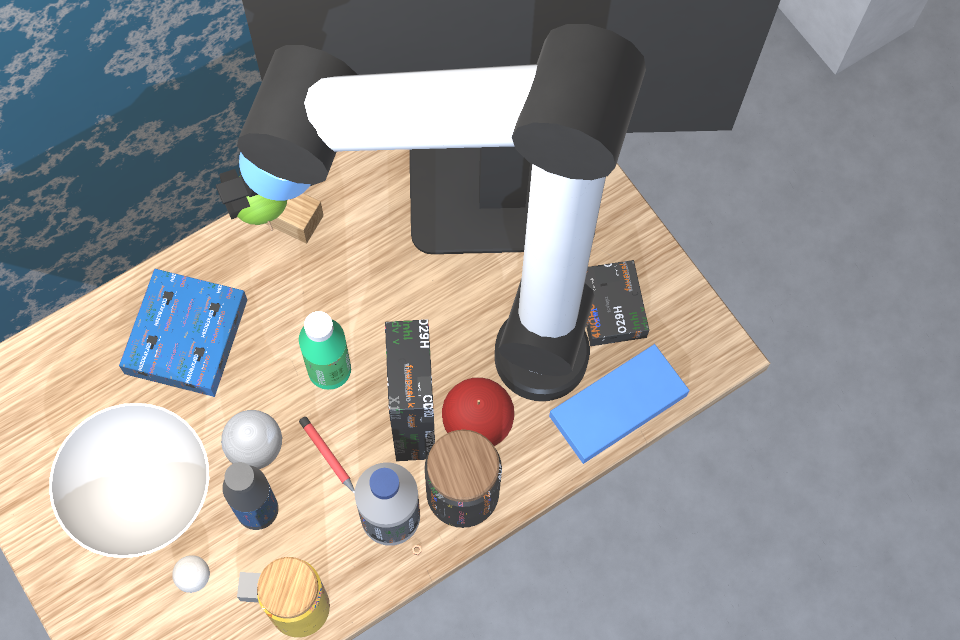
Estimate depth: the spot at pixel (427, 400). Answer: about 1.46 m
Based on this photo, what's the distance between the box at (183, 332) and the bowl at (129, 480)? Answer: about 0.18 m
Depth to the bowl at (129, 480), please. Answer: about 1.62 m
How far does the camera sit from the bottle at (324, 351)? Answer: about 1.56 m
